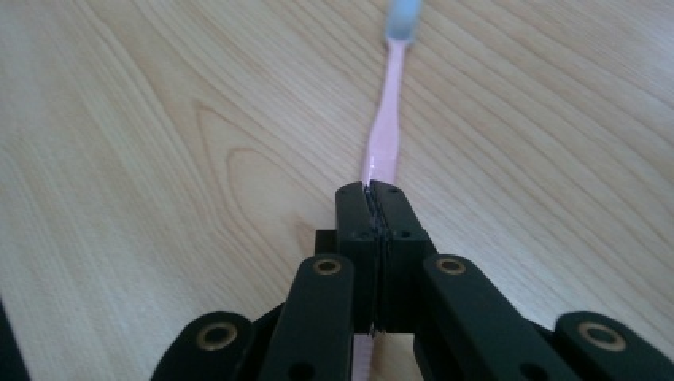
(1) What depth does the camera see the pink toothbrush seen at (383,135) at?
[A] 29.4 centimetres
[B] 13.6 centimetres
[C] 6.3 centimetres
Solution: [B]
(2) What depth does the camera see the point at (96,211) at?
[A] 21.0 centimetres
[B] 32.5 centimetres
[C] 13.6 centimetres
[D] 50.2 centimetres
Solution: [C]
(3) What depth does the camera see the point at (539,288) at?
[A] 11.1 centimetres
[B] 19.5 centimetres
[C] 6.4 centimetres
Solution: [A]
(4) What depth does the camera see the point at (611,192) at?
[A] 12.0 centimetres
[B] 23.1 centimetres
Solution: [A]
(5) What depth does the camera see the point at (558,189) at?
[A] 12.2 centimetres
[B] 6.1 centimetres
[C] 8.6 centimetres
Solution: [A]
